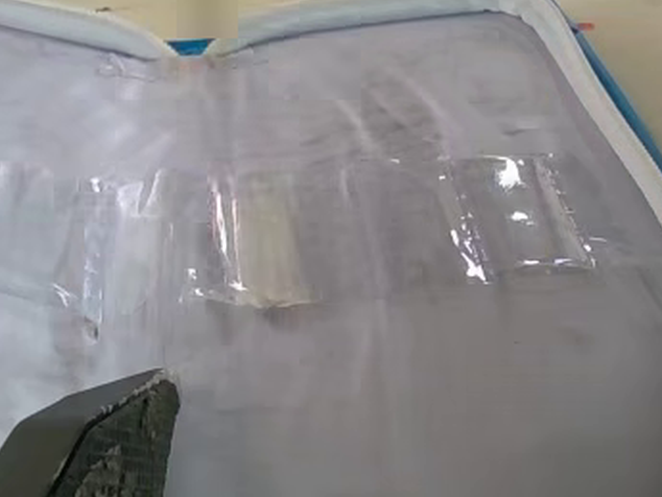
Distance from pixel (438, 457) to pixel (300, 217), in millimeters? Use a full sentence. The real-world distance between pixel (300, 217) and pixel (438, 457) is approximately 49mm.
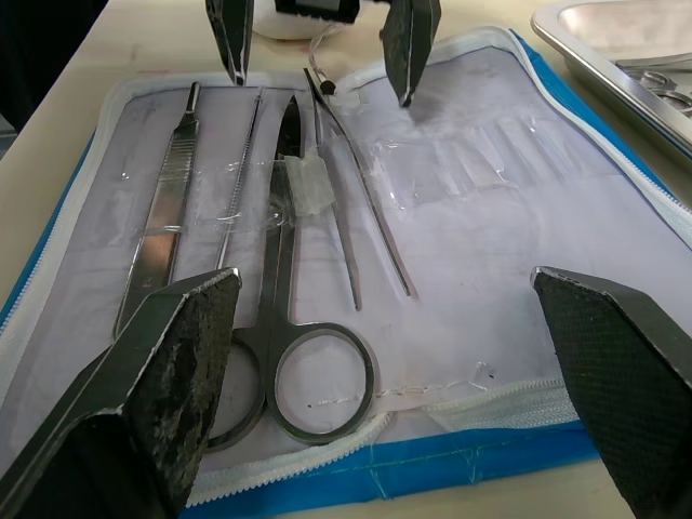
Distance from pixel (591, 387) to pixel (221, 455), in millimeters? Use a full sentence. The real-world distance between pixel (221, 455) and pixel (591, 387) is approximately 71mm.
